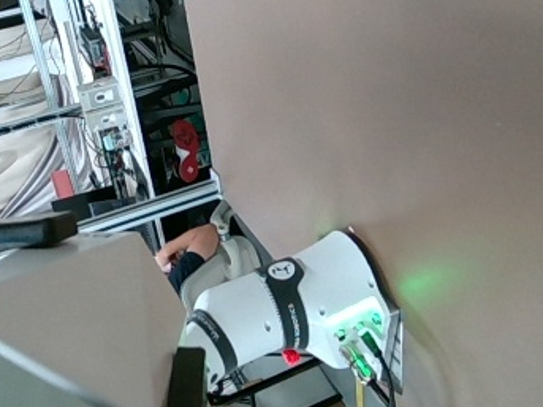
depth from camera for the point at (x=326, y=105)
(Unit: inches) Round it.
36 in

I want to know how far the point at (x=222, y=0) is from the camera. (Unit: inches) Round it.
47 in

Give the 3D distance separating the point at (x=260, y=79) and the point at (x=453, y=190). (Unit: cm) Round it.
53 cm

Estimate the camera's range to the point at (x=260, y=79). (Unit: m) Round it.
1.14 m

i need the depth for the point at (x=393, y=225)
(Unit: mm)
854 mm

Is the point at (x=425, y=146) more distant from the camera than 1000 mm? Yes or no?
no

